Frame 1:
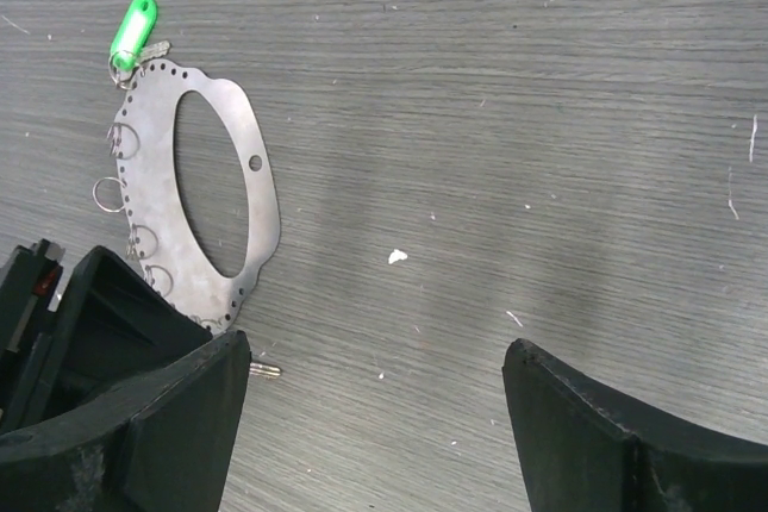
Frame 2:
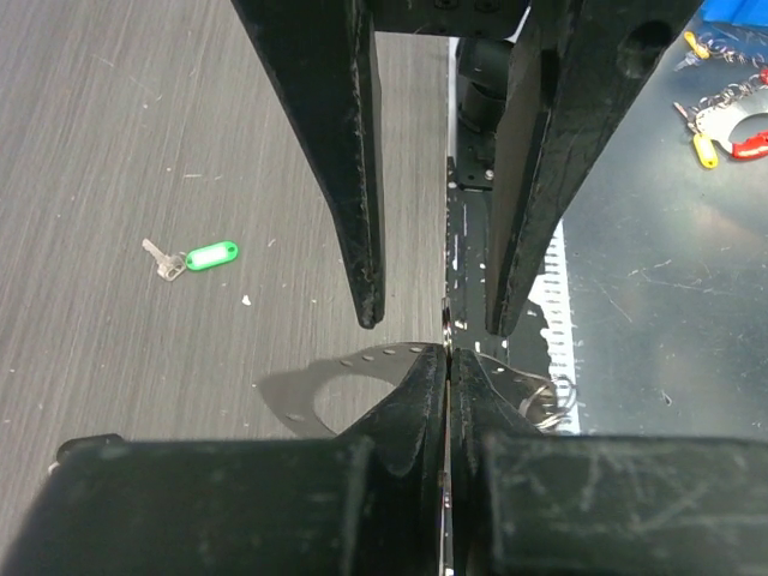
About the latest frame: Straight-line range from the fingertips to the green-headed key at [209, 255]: 42.4 cm.
